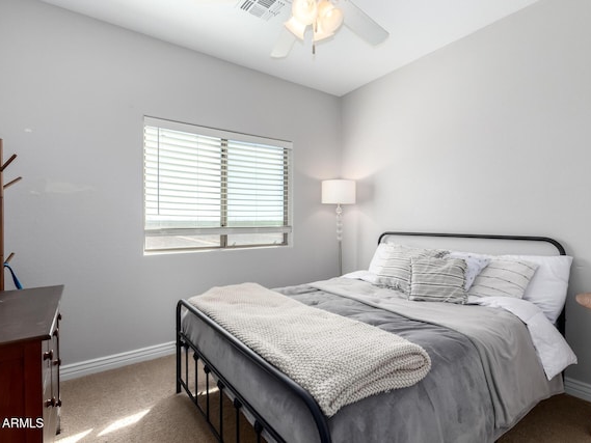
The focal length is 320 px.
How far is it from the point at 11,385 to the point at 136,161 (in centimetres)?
198

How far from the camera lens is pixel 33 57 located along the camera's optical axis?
7.63ft

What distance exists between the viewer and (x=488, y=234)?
2.59m

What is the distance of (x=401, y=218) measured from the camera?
3334 millimetres

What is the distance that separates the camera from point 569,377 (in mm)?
2224

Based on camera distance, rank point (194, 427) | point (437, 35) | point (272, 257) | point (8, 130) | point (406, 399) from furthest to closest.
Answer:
point (272, 257), point (437, 35), point (8, 130), point (194, 427), point (406, 399)

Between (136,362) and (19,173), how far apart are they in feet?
5.55

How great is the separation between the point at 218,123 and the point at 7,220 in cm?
178

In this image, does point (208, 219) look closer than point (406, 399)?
No

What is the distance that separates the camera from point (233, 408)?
2048mm

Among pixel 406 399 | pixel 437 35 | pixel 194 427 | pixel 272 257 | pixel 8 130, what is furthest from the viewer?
pixel 272 257

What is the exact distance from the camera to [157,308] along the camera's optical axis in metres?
2.85

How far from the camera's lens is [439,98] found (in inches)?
117

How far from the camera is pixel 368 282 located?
108 inches

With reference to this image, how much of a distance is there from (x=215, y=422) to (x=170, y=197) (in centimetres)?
187

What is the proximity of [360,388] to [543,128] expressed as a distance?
2.36 m

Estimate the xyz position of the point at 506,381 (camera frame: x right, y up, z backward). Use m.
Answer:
(1.02, -0.78, -1.54)

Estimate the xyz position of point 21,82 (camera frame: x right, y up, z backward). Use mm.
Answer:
(-1913, 971, -2288)

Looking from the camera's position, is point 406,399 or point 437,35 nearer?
point 406,399

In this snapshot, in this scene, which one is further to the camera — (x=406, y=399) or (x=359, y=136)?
(x=359, y=136)

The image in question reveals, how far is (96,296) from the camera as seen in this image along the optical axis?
101 inches

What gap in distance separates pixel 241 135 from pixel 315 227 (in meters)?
1.36

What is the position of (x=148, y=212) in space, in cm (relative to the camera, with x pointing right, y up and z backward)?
(-129, 8, -285)
